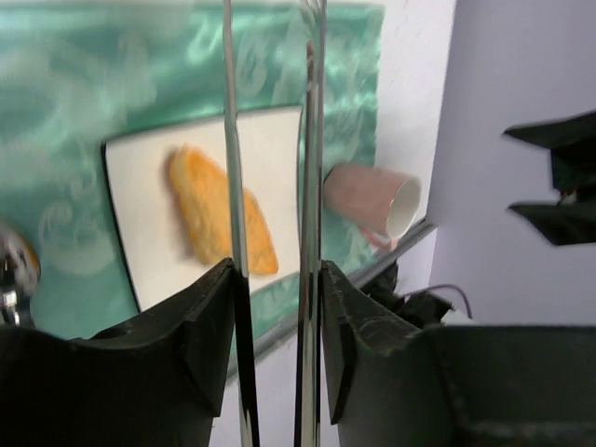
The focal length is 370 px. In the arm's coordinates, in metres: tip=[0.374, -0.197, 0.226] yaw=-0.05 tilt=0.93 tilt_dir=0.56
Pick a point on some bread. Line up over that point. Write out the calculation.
Bread: at (199, 182)
Where the gripper would land: (87, 176)
Error right in the picture ≈ 0.072 m
Error up in the picture ≈ -0.012 m
Picture right, in the arm's axes = (cos(yaw), sin(yaw)) = (cos(-0.05), sin(-0.05)) = (0.999, -0.050)
Picture up, in the arm's axes = (-sin(yaw), cos(yaw)) = (0.050, 0.999)
Move = error right * picture right + error up * picture up = 0.072 * (0.999, -0.050) + (-0.012) * (0.050, 0.999) = (0.071, -0.016) m
Goal = tip + move = (0.374, -0.197) + (0.071, -0.016) = (0.445, -0.213) m
Length of the move = sqrt(0.071^2 + (-0.016)^2) = 0.073 m
Already lined up (within 0.02 m)? 0.073 >= 0.02, so no
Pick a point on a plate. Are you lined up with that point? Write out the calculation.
Plate: at (162, 264)
Where the gripper would land: (87, 176)
Error right in the picture ≈ 0.045 m
Error up in the picture ≈ -0.094 m
Picture right, in the arm's axes = (cos(yaw), sin(yaw)) = (cos(-0.05), sin(-0.05)) = (0.999, -0.050)
Picture up, in the arm's axes = (-sin(yaw), cos(yaw)) = (0.050, 0.999)
Move = error right * picture right + error up * picture up = 0.045 * (0.999, -0.050) + (-0.094) * (0.050, 0.999) = (0.040, -0.096) m
Goal = tip + move = (0.374, -0.197) + (0.040, -0.096) = (0.414, -0.293) m
Length of the move = sqrt(0.040^2 + (-0.096)^2) = 0.104 m
Lined up (within 0.02 m)? 0.104 >= 0.02, so no
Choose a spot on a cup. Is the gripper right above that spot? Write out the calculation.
Cup: at (379, 199)
Where the gripper would land: (87, 176)
Error right in the picture ≈ 0.282 m
Error up in the picture ≈ -0.070 m
Picture right, in the arm's axes = (cos(yaw), sin(yaw)) = (cos(-0.05), sin(-0.05)) = (0.999, -0.050)
Picture up, in the arm's axes = (-sin(yaw), cos(yaw)) = (0.050, 0.999)
Move = error right * picture right + error up * picture up = 0.282 * (0.999, -0.050) + (-0.070) * (0.050, 0.999) = (0.278, -0.084) m
Goal = tip + move = (0.374, -0.197) + (0.278, -0.084) = (0.652, -0.281) m
Length of the move = sqrt(0.278^2 + (-0.084)^2) = 0.290 m
Lined up (within 0.02 m)? 0.290 >= 0.02, so no
